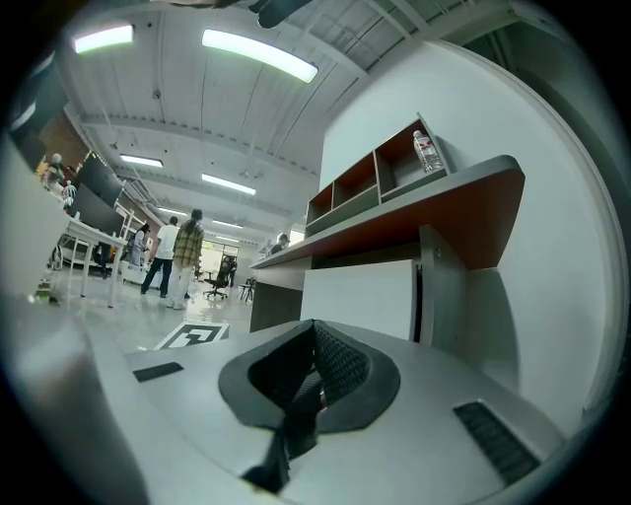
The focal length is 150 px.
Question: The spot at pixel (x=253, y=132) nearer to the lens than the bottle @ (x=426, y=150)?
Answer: No

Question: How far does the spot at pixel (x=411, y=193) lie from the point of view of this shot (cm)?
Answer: 9.9 centimeters

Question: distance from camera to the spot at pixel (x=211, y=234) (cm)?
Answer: 430.7 centimeters

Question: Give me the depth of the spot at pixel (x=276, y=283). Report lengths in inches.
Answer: 18.2 inches

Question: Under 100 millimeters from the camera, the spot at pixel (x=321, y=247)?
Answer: No

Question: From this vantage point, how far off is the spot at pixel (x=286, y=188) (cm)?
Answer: 357.6 centimeters

